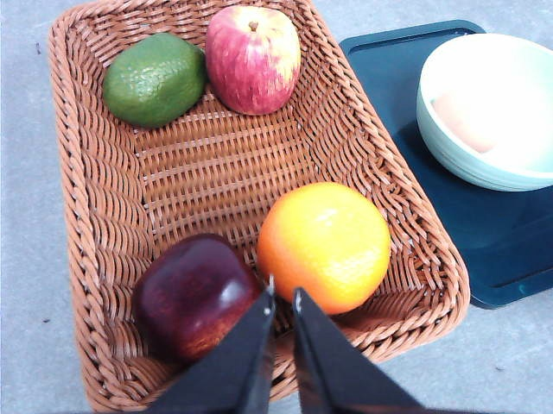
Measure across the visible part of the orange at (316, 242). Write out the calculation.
Real size: about 7.2 cm
Edge pixels: (262, 226), (387, 265)
Size in the image = sqrt((387 - 262)^2 + (265 - 226)^2) = 131 px
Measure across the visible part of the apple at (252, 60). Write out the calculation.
Real size: about 6.7 cm
Edge pixels: (206, 60), (300, 60)
Size in the image = 300 - 206 = 94 px
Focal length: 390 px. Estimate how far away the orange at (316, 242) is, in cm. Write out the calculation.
Depth = focal length * real size / size in the image = 390 * 7.2 / 131 = 21.4 cm
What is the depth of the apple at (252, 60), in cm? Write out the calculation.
Depth = focal length * real size / size in the image = 390 * 6.7 / 94 = 27.8 cm
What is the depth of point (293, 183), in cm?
29.4
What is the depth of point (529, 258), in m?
0.290
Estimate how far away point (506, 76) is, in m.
0.339
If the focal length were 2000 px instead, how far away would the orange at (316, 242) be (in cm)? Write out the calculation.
Depth = focal length * real size / size in the image = 2000 * 7.2 / 131 = 109.9 cm
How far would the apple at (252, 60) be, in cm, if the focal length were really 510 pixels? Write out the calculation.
Depth = focal length * real size / size in the image = 510 * 6.7 / 94 = 36.4 cm
